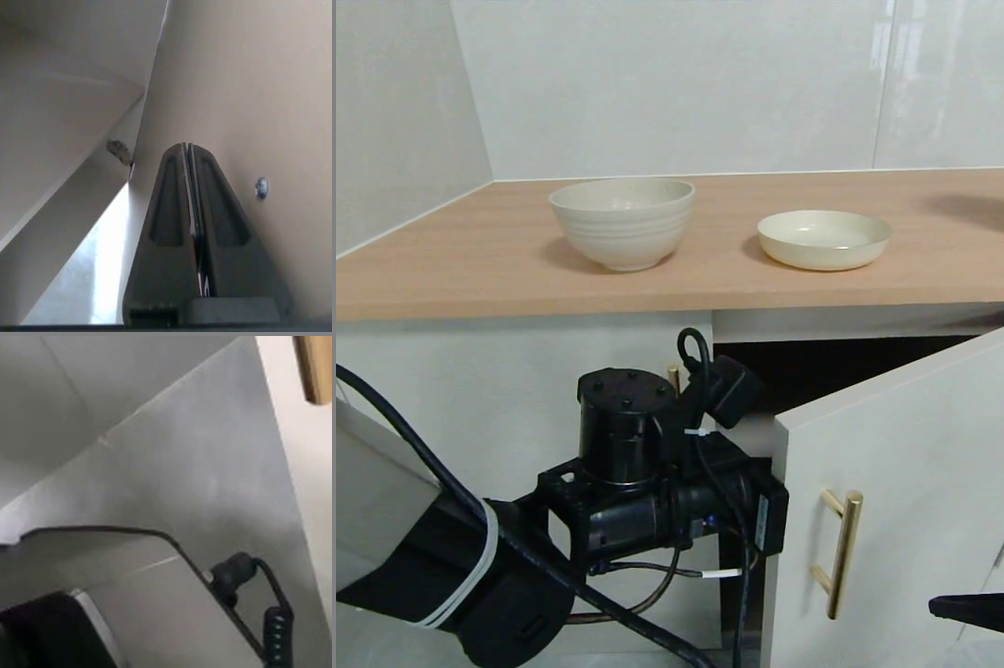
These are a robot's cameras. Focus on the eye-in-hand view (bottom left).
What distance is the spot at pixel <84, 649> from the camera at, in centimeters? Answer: 59.2 centimeters
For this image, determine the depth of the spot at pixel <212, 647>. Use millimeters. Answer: 608 millimeters
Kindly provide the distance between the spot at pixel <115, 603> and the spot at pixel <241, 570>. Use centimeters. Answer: 13.2 centimeters
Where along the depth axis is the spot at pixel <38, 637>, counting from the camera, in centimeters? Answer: 59.0 centimeters
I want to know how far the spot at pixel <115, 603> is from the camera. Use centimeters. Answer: 65.9 centimeters
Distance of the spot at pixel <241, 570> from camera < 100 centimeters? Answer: Yes
